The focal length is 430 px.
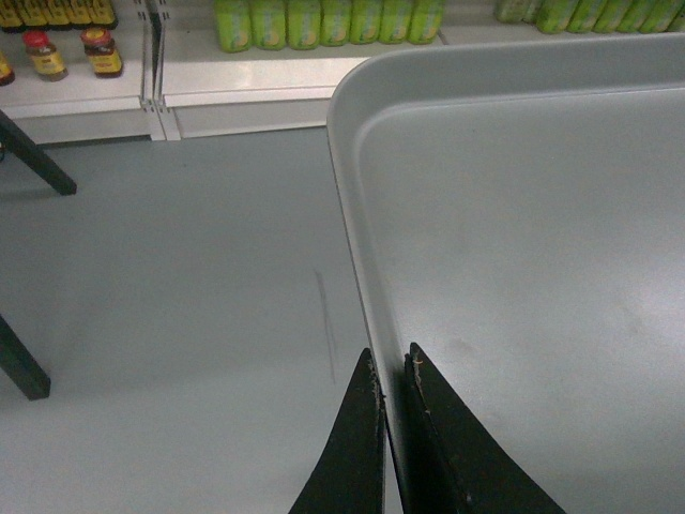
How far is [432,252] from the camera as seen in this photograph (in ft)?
0.381

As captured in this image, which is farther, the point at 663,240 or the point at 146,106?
the point at 146,106

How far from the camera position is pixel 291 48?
1.325 metres

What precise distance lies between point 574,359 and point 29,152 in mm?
1184

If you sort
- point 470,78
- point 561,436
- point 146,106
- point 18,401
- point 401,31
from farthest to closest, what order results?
1. point 401,31
2. point 146,106
3. point 18,401
4. point 470,78
5. point 561,436

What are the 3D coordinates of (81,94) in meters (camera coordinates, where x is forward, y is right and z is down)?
(1.127, -0.699, -0.449)

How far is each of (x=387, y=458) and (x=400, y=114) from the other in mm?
104

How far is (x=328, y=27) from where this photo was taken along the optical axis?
50.90 inches

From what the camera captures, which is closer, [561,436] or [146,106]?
[561,436]

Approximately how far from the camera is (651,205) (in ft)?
0.429

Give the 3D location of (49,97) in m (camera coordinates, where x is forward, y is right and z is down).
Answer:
(1.112, -0.773, -0.435)

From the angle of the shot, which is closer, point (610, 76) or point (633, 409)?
point (633, 409)

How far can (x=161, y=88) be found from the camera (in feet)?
3.882

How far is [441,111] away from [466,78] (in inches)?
0.53

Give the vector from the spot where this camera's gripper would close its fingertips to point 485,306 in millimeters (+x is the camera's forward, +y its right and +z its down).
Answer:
(8, 25, -12)

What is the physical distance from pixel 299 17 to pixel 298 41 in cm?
7.0

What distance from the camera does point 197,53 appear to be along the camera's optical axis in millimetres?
1274

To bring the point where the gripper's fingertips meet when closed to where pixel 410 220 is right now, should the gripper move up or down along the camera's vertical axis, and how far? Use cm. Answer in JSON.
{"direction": "up", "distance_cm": 3.5}

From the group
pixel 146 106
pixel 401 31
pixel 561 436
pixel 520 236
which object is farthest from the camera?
pixel 401 31

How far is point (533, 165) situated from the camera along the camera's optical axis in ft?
0.447

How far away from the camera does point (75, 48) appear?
1.234m

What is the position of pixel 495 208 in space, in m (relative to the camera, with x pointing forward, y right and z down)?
(0.126, 0.042, -0.017)

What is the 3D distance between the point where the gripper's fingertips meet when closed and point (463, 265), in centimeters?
3.5

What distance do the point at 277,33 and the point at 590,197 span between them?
134.6 centimetres

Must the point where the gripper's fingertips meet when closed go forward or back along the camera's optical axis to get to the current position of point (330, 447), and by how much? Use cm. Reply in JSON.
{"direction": "back", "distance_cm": 3.3}

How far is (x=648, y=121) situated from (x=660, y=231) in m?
0.050

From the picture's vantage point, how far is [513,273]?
114 millimetres
